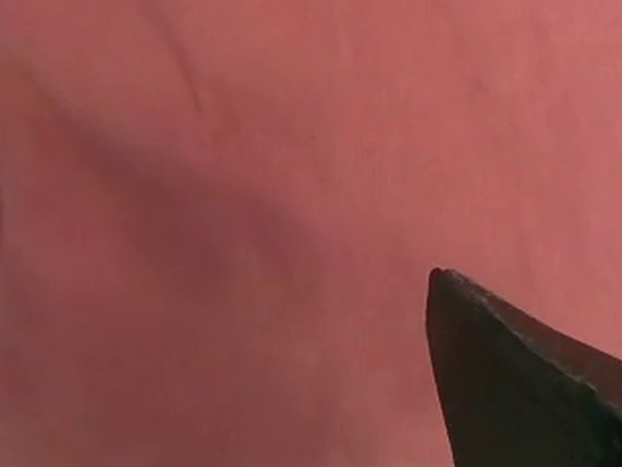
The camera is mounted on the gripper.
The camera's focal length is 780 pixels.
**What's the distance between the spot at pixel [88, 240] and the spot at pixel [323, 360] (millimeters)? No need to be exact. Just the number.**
67

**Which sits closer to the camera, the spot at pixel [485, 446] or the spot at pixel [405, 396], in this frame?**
spot at pixel [485, 446]

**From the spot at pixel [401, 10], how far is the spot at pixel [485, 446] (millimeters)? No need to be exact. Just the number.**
131

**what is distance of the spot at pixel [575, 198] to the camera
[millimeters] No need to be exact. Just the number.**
221

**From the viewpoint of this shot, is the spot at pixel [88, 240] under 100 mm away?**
No.

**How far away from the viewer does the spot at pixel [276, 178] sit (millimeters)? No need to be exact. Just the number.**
201

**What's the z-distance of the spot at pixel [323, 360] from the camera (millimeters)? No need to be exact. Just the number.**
201

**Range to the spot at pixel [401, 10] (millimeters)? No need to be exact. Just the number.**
213

